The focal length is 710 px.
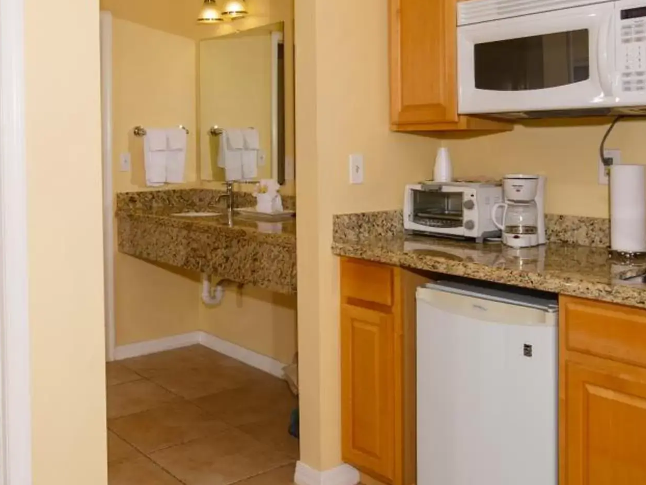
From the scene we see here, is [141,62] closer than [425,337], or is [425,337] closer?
[425,337]

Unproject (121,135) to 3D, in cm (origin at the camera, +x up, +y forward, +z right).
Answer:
(68, 435, -126)

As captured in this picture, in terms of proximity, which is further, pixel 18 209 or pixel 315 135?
pixel 315 135

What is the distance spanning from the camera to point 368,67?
2.81 meters

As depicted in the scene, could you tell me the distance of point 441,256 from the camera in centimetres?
243

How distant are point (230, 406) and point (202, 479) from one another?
79 centimetres

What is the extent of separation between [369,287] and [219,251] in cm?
96

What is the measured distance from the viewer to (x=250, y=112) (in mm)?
4235

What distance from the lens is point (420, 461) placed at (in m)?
2.57

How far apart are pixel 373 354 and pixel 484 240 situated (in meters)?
0.60

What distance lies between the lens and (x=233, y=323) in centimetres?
460

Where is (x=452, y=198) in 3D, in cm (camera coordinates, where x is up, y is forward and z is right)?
(18, 274, 50)

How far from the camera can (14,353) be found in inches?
80.3

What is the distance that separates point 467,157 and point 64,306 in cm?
181

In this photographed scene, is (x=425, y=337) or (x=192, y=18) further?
(x=192, y=18)

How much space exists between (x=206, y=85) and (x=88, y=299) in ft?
8.72

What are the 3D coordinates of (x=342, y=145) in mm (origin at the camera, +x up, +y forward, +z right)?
(390, 2753, 76)

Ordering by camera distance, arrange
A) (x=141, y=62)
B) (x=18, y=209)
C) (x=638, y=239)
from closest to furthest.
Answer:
(x=18, y=209) < (x=638, y=239) < (x=141, y=62)

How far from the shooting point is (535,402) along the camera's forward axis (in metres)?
2.18

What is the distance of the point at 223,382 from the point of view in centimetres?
415

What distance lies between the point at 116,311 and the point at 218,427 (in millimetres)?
1345

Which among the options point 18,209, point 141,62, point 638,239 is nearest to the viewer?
point 18,209

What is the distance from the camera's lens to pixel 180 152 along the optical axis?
4.53m
